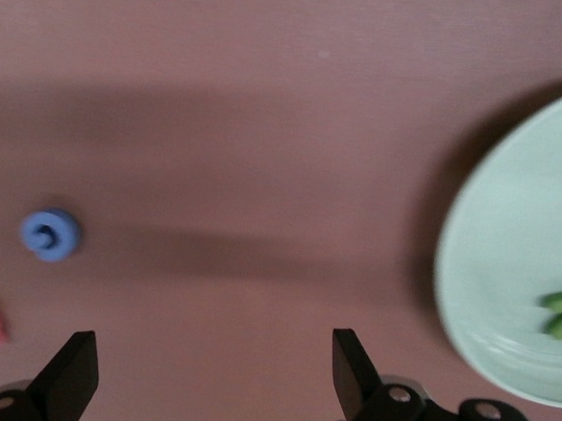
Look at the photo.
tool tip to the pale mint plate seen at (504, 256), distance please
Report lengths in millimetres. around 182 millimetres
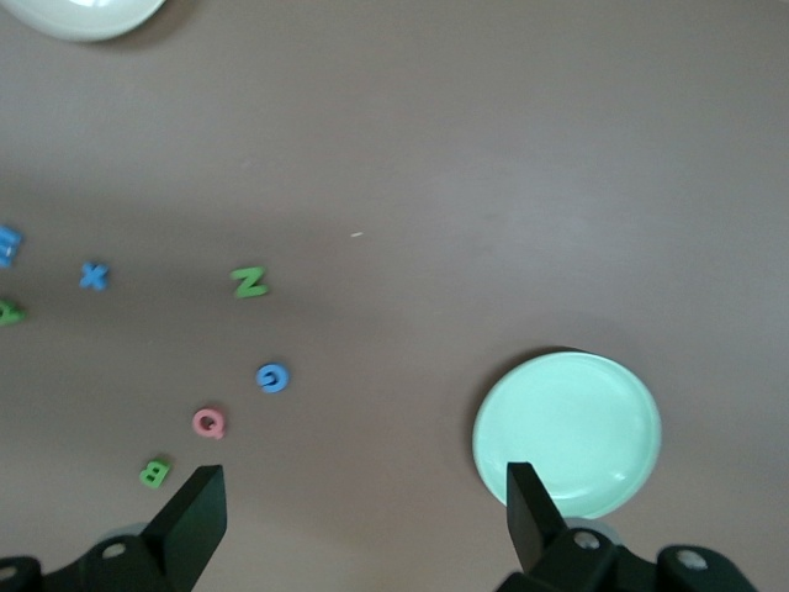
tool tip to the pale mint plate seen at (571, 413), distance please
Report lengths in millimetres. around 421 millimetres
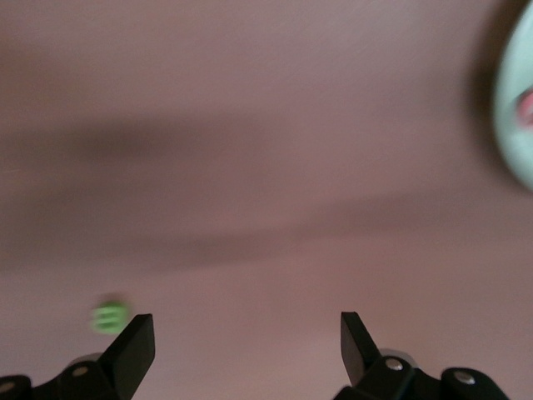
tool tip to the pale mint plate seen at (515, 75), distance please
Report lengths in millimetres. around 249 millimetres
